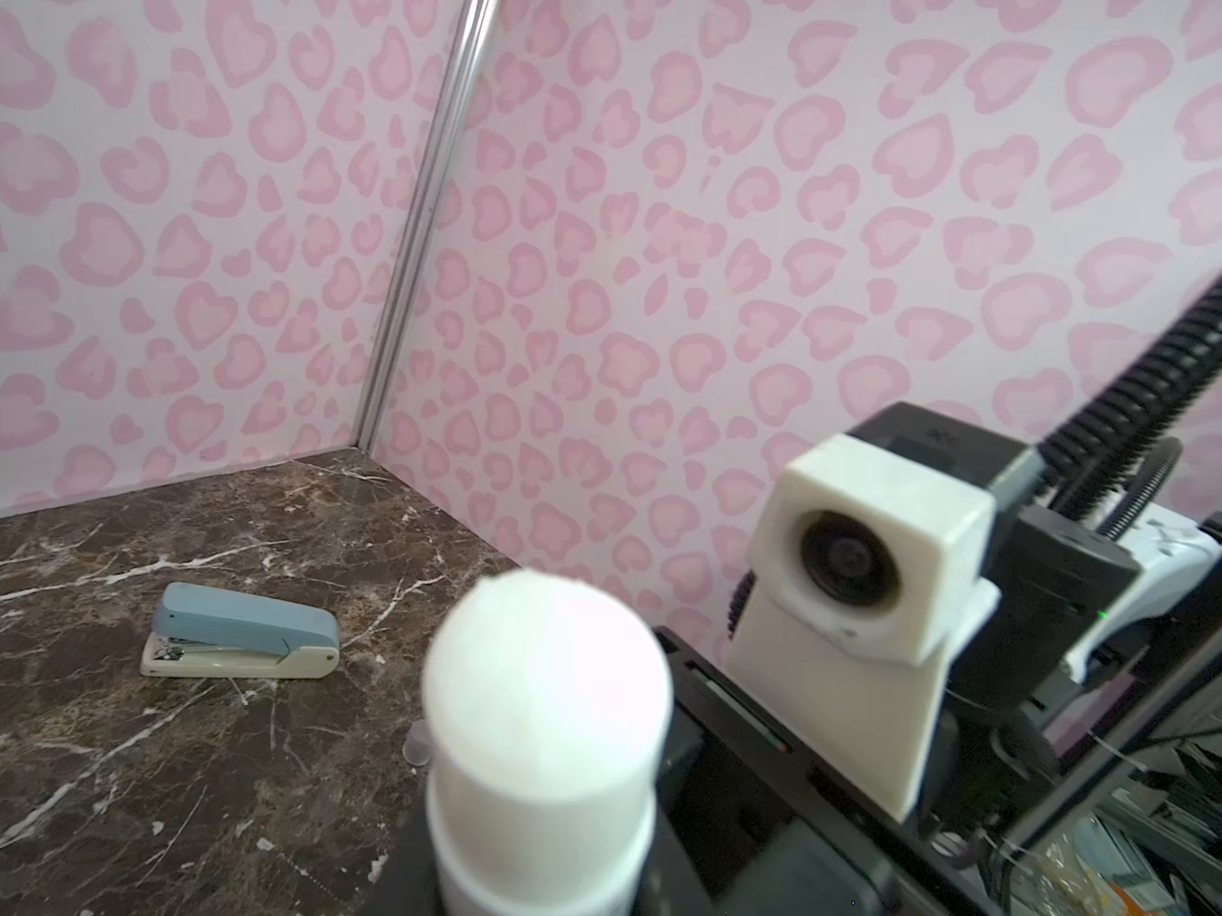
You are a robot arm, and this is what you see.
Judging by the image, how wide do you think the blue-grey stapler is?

70mm

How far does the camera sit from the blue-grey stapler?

446mm

